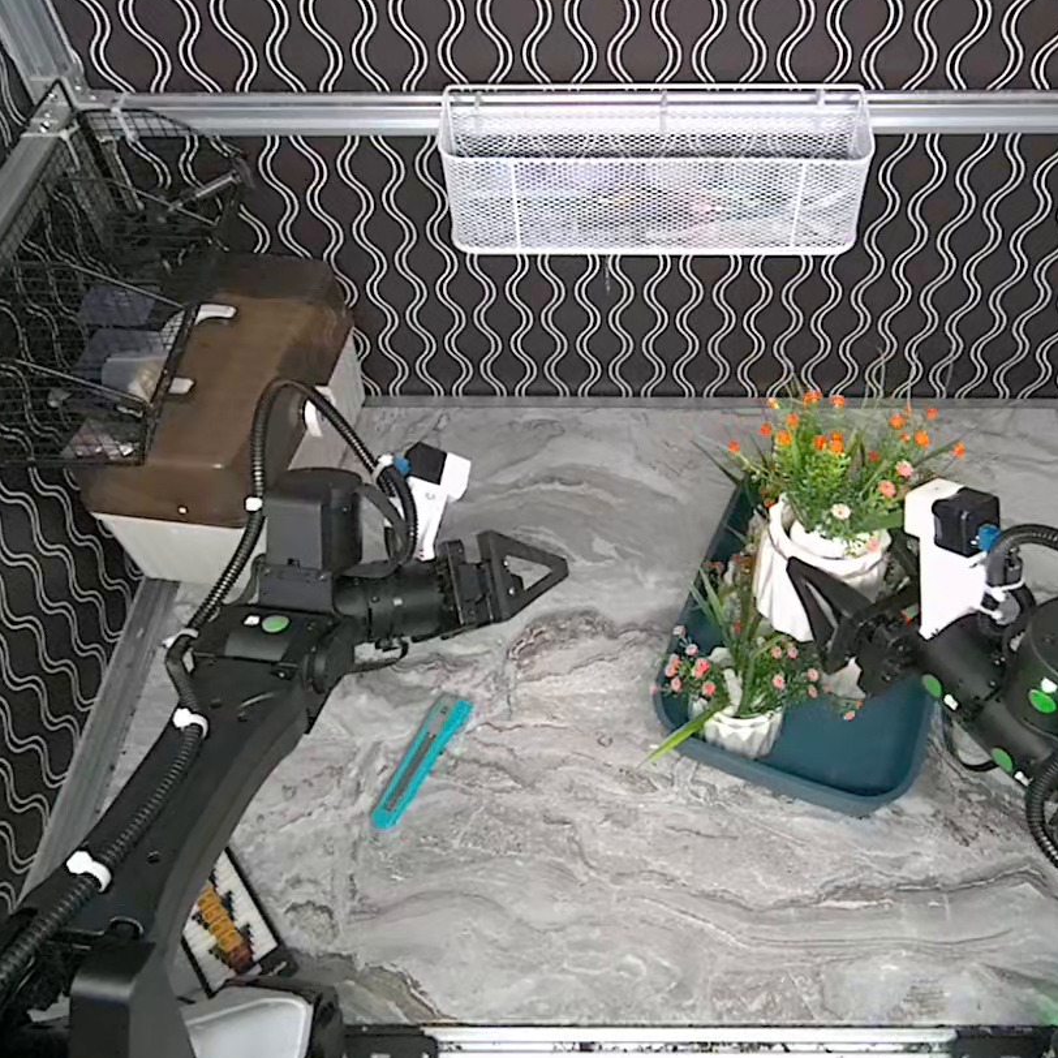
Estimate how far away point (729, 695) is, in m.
0.898
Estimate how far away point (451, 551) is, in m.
0.693
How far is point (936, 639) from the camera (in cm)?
59.9
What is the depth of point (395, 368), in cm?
123.4
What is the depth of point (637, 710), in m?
0.964
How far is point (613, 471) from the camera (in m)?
1.165
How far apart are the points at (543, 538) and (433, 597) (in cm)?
40.0
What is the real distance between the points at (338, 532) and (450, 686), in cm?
37.3
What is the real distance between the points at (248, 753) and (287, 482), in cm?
19.1
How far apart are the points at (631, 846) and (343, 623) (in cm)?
39.2
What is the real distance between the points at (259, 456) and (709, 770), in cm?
51.2
